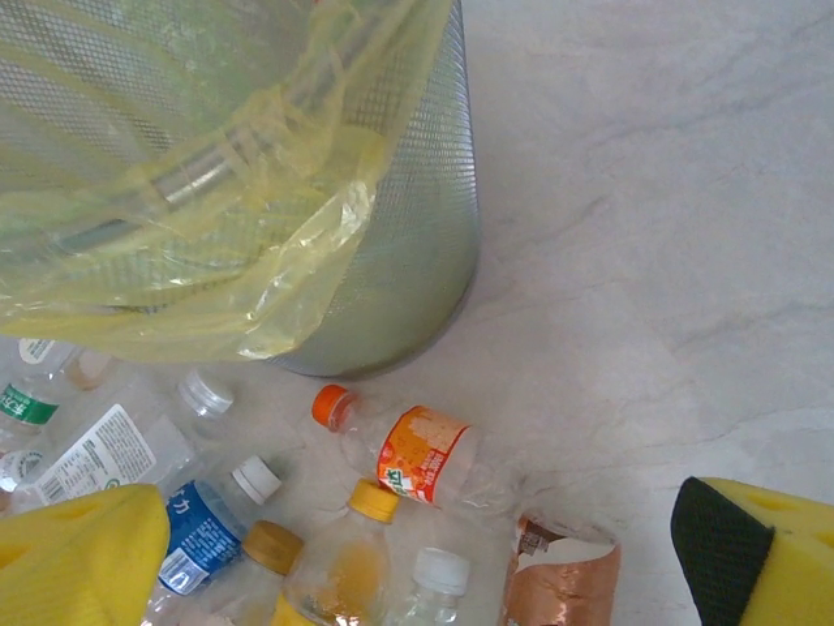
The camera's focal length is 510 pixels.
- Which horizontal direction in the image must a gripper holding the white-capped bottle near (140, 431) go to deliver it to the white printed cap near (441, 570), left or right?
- Right.
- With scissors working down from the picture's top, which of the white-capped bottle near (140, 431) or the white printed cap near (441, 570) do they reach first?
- The white-capped bottle.
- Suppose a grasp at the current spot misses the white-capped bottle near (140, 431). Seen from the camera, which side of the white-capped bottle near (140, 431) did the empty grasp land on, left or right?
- Right.
